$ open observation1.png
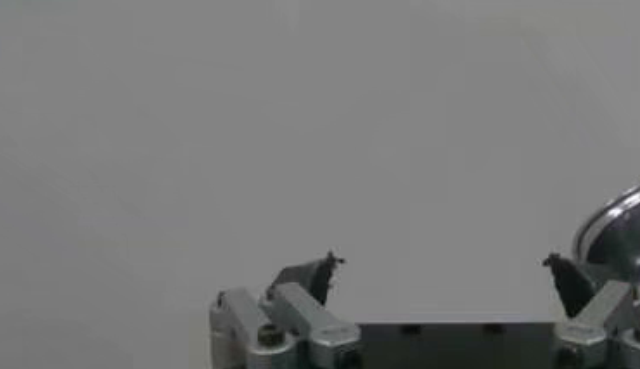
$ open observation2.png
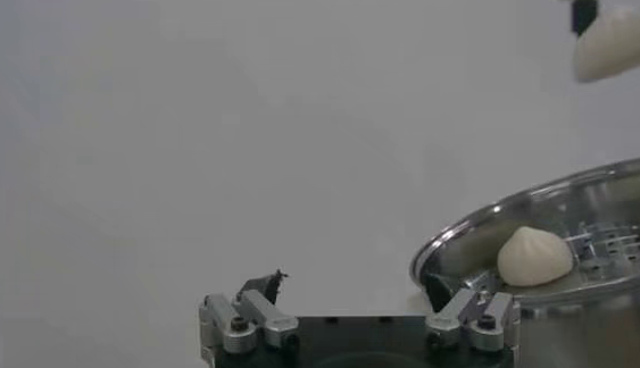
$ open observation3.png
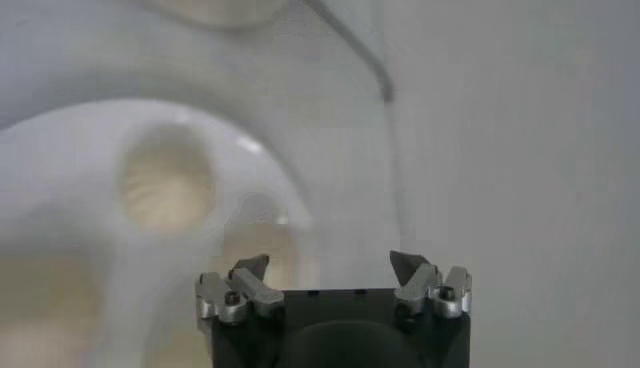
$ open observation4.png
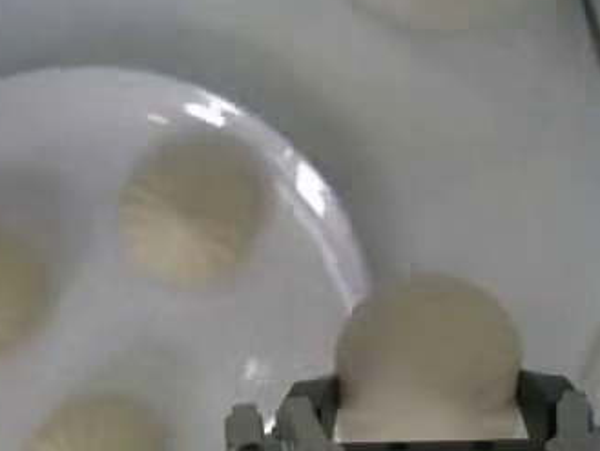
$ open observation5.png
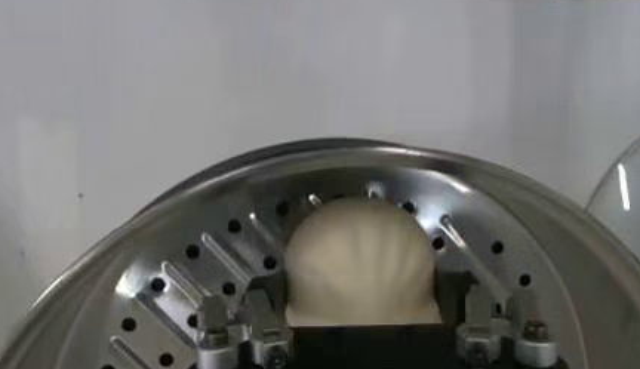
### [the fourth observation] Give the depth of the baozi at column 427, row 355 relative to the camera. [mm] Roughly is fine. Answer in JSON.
{"estimate_mm": 223}

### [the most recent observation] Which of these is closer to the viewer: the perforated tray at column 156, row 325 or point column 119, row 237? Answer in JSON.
{"estimate": "point column 119, row 237"}

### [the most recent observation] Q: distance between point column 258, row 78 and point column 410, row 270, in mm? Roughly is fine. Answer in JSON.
{"estimate_mm": 214}

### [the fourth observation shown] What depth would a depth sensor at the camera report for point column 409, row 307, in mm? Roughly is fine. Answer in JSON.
{"estimate_mm": 233}

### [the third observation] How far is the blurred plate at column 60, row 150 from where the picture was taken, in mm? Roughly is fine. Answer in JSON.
{"estimate_mm": 258}

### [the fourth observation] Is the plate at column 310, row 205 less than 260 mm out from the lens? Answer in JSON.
{"estimate": false}

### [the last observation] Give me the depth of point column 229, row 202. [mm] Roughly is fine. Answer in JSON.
{"estimate_mm": 235}

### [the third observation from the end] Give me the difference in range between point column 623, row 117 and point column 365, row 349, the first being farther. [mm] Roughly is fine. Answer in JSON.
{"estimate_mm": 276}

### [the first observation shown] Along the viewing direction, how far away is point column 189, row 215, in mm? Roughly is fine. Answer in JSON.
{"estimate_mm": 624}

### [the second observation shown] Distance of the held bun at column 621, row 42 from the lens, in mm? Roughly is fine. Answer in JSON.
{"estimate_mm": 281}

